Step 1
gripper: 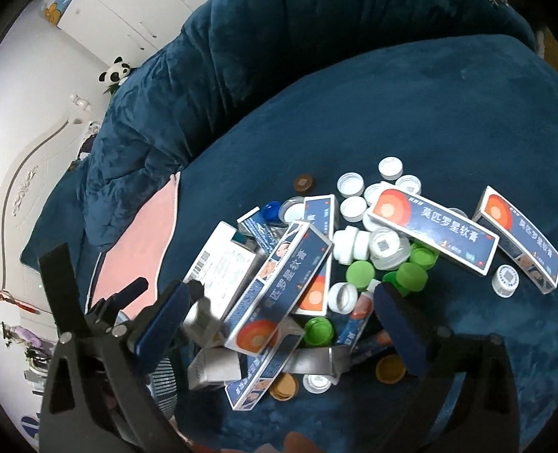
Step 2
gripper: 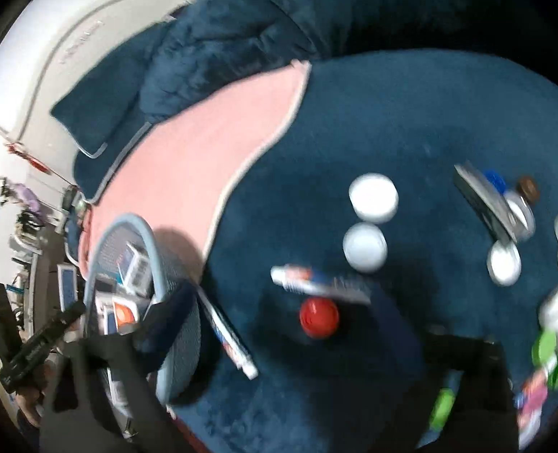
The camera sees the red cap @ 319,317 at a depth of 5.4 in.
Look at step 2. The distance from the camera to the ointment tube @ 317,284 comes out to 6.0 in.
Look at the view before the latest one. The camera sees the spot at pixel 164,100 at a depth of 13.4 in.
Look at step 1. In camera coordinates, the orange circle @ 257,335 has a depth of 6.0 in.
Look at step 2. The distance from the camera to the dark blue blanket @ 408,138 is 6.5 in.
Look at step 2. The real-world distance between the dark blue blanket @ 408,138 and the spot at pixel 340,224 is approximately 4.2 in.
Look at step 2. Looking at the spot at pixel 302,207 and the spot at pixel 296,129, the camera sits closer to the spot at pixel 302,207.
